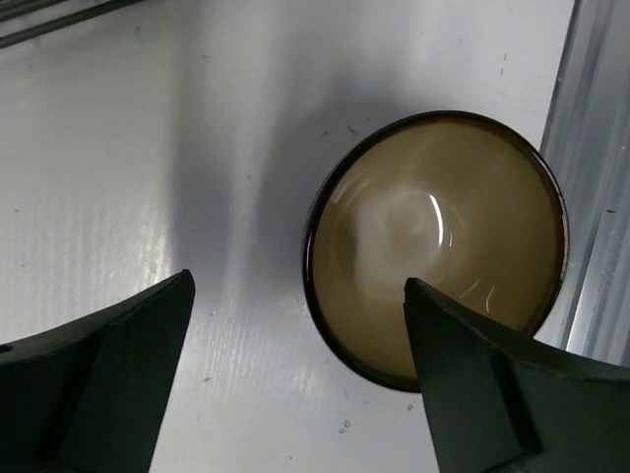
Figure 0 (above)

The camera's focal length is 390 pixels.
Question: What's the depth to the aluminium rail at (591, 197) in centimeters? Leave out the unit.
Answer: 22.4

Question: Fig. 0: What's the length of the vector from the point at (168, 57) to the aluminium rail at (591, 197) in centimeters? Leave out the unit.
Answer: 24.2

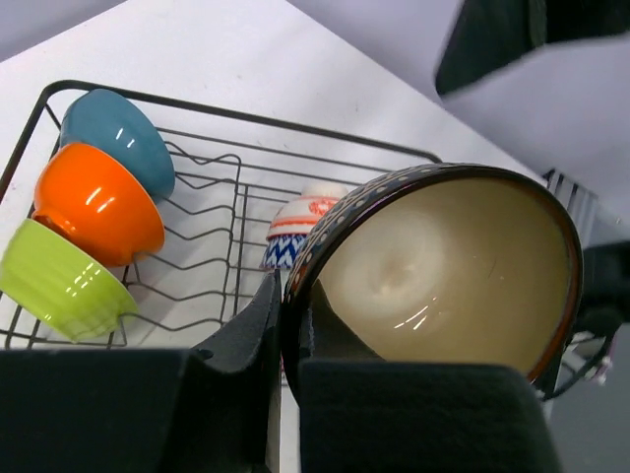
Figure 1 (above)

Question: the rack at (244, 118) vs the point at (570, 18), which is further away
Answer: rack at (244, 118)

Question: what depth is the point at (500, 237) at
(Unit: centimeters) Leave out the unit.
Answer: 15.2

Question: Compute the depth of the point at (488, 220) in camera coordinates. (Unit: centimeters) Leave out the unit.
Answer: 14.9

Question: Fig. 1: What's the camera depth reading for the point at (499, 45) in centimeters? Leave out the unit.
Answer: 17.9

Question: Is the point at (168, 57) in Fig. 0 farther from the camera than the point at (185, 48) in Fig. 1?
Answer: No

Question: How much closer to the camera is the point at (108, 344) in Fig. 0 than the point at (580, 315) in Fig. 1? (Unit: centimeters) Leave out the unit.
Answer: 33.4

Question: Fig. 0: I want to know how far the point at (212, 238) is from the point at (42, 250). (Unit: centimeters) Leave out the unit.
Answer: 7.8

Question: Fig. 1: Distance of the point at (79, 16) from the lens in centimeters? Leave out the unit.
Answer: 52.1

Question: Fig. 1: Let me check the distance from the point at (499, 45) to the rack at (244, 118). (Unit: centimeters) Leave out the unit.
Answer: 27.5

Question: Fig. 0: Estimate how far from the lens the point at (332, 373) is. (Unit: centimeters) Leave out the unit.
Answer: 21.5

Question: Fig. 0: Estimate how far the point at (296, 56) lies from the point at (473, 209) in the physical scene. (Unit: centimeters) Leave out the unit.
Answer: 11.3

